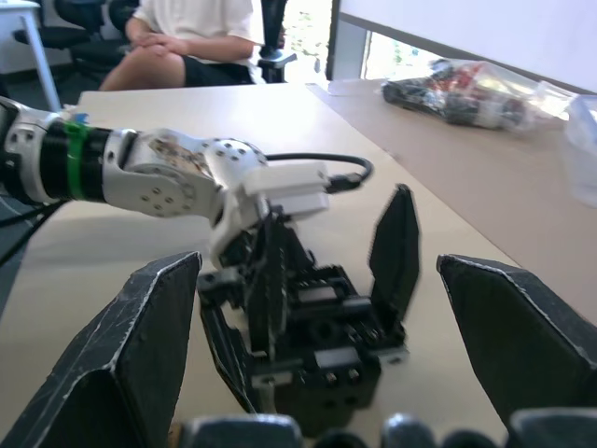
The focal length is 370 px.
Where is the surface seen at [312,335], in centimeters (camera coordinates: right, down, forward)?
(0.5, 5.0, 16.2)

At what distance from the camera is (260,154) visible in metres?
0.281

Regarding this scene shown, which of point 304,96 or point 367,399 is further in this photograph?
point 304,96

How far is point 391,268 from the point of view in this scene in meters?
0.153

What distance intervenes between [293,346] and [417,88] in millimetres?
572

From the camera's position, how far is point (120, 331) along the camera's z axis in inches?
2.45

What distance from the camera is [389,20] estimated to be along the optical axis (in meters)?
1.103

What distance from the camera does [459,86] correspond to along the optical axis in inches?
23.49

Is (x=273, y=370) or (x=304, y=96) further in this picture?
(x=304, y=96)

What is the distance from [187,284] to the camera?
93mm

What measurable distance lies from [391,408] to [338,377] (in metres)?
0.066

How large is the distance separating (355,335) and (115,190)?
18.8 cm

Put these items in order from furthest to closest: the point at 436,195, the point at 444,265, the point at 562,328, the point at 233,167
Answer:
the point at 436,195, the point at 233,167, the point at 444,265, the point at 562,328

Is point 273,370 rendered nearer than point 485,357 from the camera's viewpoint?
No

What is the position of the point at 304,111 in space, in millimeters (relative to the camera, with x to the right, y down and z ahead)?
(5, -178, 588)

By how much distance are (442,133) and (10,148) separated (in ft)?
1.684

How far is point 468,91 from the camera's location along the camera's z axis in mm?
586

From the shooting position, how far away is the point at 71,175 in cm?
24.1

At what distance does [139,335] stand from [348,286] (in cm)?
13.6

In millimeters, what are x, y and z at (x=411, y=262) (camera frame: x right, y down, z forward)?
(44, 16, 146)

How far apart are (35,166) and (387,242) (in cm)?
23.0

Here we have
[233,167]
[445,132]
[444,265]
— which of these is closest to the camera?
[444,265]

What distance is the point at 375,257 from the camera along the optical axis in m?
0.164
